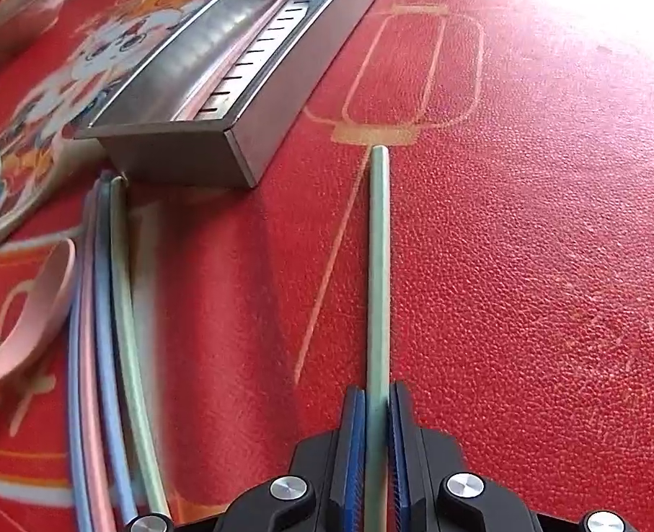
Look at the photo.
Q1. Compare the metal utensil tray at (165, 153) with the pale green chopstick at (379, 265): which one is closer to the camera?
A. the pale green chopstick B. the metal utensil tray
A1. A

